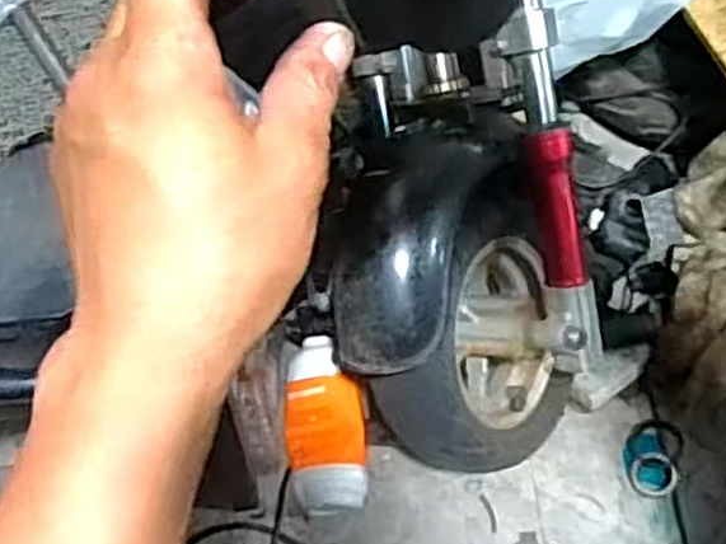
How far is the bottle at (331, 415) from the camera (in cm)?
84.7
